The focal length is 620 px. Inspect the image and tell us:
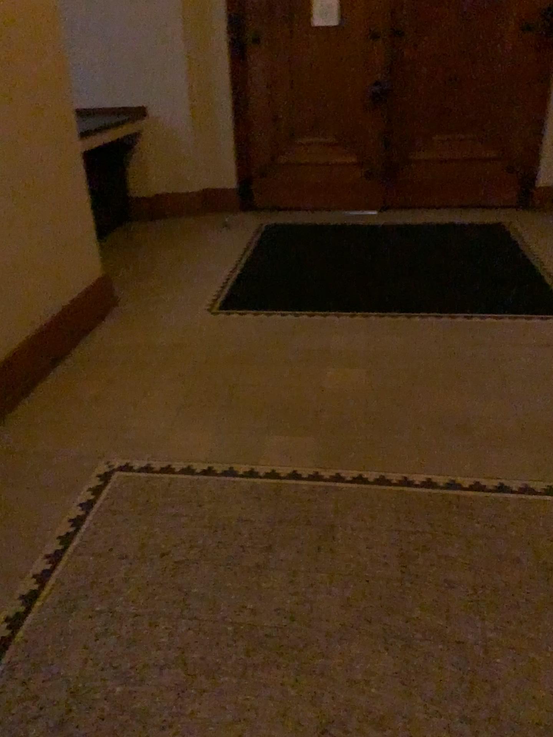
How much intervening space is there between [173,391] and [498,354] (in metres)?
1.59

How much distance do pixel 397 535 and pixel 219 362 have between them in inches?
55.4

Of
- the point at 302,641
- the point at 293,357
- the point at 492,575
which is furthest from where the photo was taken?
the point at 293,357

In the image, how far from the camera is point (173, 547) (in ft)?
6.27

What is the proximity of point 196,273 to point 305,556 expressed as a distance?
2751 mm

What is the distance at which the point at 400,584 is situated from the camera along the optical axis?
1748 mm

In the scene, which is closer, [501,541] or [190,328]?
[501,541]

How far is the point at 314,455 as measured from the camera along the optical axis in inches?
91.7

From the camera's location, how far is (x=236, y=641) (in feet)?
5.24

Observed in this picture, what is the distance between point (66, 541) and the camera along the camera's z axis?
195 centimetres

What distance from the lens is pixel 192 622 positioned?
1656 mm

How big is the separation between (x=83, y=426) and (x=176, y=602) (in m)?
1.07

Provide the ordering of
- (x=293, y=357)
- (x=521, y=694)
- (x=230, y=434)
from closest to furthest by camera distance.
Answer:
1. (x=521, y=694)
2. (x=230, y=434)
3. (x=293, y=357)

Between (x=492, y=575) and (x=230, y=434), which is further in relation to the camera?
(x=230, y=434)

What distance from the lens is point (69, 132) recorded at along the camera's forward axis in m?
3.19

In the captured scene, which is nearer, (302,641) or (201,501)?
(302,641)

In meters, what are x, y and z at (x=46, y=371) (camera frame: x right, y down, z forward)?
(-1.11, 0.05, 2.97)

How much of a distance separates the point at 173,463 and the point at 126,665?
86 cm

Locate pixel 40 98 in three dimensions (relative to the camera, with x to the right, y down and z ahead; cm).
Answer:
(-112, -125, 292)

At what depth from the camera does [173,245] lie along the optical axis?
4.89 meters

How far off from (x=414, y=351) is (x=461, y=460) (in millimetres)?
921

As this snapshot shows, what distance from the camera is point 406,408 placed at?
8.50 ft

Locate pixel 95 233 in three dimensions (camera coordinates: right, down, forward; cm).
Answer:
(-141, -100, 482)
